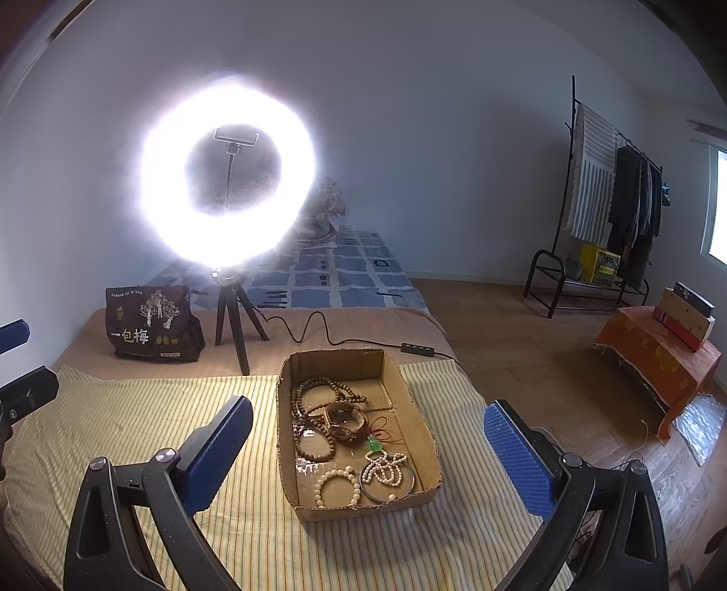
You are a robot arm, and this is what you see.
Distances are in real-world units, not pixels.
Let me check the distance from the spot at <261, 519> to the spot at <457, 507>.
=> I get 23.9 cm.
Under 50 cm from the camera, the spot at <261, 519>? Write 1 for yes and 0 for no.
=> 1
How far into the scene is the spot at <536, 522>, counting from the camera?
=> Depth: 24.3 cm.
